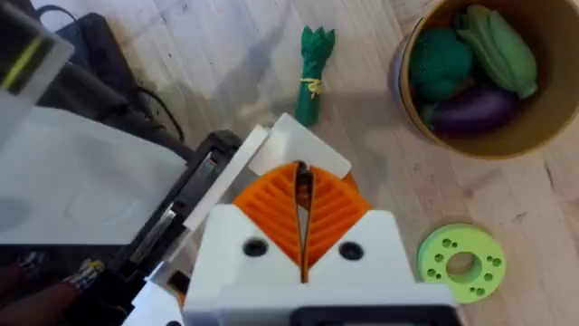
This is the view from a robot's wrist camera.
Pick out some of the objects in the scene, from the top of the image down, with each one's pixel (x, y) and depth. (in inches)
green toy asparagus: [317, 47]; 13.1 in
green toy corn: [502, 52]; 10.9 in
green toy broccoli: [439, 62]; 11.5 in
purple toy eggplant: [483, 108]; 12.2 in
lime green plastic ring: [487, 272]; 14.0 in

